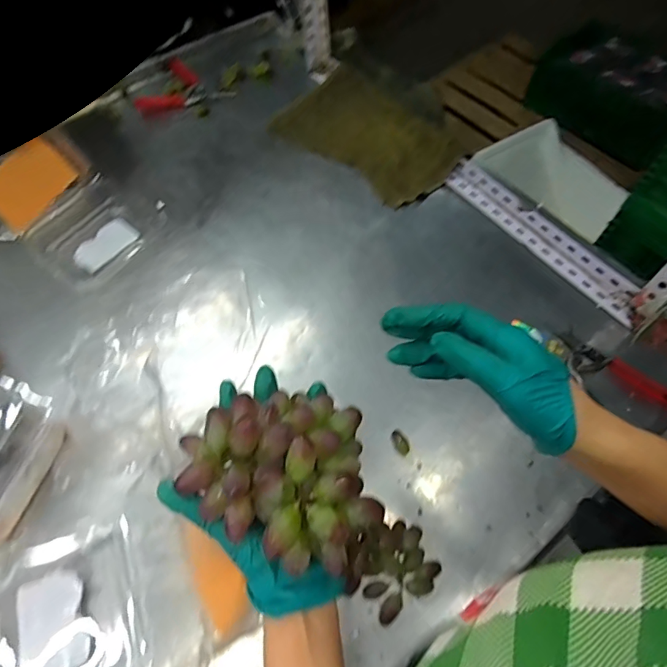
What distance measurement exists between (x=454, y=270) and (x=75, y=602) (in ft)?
2.080

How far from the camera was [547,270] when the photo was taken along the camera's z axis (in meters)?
0.686

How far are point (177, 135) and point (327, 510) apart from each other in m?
0.834

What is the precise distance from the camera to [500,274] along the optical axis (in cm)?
69.4

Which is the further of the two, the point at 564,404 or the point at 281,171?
the point at 281,171

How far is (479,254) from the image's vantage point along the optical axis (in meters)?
0.718

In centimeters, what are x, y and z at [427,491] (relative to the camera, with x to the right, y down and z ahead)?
(11.0, 18.6, 53.5)

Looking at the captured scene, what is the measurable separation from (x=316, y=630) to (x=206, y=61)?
3.459 ft

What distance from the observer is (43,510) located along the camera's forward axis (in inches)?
20.86

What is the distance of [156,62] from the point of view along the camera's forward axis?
95.8 cm

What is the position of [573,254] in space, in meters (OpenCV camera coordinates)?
(0.360, -0.119, 0.683)

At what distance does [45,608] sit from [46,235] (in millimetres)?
519

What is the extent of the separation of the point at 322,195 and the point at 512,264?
0.332 metres

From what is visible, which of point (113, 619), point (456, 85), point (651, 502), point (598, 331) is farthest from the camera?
point (456, 85)

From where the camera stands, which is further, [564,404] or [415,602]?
[415,602]

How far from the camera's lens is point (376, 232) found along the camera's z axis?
73.2cm

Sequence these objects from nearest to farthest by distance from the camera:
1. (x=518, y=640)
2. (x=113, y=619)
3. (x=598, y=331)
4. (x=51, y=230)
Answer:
(x=518, y=640)
(x=113, y=619)
(x=598, y=331)
(x=51, y=230)

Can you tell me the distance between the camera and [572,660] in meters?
0.190

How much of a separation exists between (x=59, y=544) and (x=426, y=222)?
0.653 meters

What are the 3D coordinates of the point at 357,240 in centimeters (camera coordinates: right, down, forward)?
(3.9, -14.8, 72.7)

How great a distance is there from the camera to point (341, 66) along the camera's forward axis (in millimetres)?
949

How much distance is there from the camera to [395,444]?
55.8 centimetres

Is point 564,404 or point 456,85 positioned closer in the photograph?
point 564,404
